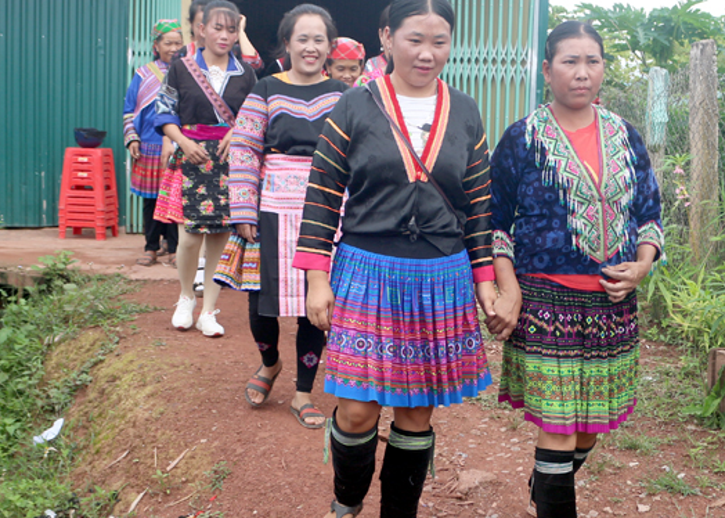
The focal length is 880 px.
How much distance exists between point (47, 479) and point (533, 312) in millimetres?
2835

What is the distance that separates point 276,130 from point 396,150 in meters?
1.23

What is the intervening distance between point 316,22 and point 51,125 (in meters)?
5.19

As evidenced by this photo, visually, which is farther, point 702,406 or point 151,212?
point 151,212

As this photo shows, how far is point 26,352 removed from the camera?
5.48 meters

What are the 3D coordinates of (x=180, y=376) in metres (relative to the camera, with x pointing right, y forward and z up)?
(-0.92, 4.55, -0.60)

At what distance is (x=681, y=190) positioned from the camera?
5.62m

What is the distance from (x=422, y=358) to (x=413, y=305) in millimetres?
163

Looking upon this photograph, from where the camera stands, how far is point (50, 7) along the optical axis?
797cm

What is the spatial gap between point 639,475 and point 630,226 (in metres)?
1.49

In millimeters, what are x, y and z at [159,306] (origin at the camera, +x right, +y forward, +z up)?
(-1289, 5702, -304)

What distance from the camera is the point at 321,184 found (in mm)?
2665

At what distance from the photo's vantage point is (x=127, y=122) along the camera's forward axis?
22.4 ft

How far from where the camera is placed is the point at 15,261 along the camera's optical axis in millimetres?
6547

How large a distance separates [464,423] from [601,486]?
885 mm

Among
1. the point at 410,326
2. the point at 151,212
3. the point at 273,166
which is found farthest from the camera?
the point at 151,212

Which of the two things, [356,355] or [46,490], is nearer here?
[356,355]

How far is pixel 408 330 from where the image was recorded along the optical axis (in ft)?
8.52

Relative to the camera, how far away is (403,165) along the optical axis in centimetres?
258

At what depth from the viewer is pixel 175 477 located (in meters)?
3.80

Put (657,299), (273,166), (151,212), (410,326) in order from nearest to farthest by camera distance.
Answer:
(410,326) < (273,166) < (657,299) < (151,212)

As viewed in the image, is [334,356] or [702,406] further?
[702,406]

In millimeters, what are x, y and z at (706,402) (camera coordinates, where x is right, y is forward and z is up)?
(1665, 4150, -695)
